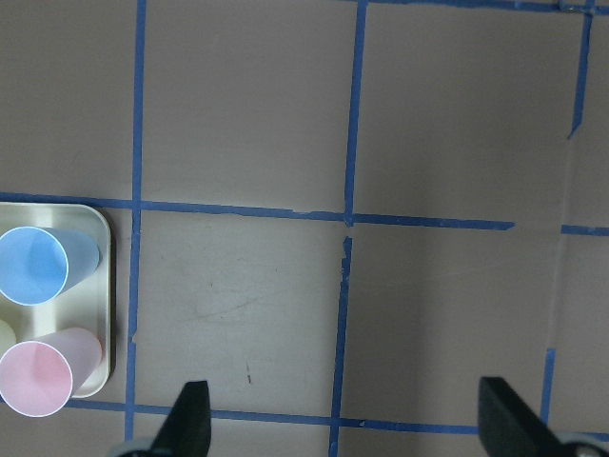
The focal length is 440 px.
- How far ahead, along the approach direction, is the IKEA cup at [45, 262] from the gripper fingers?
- 32.1 centimetres
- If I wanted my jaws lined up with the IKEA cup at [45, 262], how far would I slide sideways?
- left 30.2 centimetres
